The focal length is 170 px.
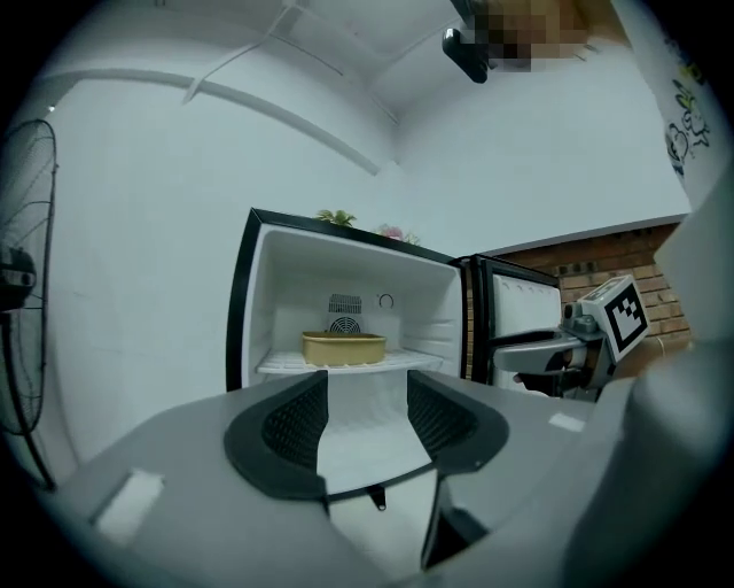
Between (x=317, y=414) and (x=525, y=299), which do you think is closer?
(x=317, y=414)

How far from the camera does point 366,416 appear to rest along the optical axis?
0.415 metres

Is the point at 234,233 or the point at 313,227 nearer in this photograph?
the point at 313,227

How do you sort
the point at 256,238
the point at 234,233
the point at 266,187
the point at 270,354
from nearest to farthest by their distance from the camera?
the point at 256,238 → the point at 270,354 → the point at 234,233 → the point at 266,187

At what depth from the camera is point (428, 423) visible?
0.068 metres

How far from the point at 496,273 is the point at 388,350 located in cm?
32.8

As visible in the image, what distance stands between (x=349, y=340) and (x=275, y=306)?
0.199 m

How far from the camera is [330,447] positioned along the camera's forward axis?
304 millimetres

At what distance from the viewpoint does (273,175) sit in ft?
2.122

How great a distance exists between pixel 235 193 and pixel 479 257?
862mm

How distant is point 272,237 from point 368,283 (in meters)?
0.293

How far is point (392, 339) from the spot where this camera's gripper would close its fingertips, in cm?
39.5

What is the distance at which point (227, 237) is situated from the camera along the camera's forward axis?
0.527 m

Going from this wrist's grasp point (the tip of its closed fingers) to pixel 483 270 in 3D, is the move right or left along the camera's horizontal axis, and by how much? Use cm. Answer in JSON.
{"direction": "right", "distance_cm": 21.7}

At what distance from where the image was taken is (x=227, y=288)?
516mm

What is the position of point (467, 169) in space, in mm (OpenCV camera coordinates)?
(547, -673, 771)

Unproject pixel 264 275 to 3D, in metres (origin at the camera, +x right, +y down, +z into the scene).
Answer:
(-0.154, -0.022, 0.231)

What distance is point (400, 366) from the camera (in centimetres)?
29.8

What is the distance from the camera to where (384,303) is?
49.5 cm

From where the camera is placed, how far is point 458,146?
81.2 centimetres

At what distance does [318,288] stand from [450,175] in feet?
3.276

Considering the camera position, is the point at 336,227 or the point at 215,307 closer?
the point at 336,227

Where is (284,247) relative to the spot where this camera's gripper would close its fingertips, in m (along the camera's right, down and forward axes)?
(-0.137, -0.119, 0.136)

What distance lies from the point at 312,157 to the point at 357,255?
0.870m

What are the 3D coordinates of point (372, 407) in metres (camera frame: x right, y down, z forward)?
(0.009, 0.327, 0.430)

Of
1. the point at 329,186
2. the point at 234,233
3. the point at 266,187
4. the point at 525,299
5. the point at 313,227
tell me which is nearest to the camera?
the point at 313,227

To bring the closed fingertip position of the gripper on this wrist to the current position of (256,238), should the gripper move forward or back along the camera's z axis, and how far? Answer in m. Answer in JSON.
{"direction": "forward", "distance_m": 0.087}
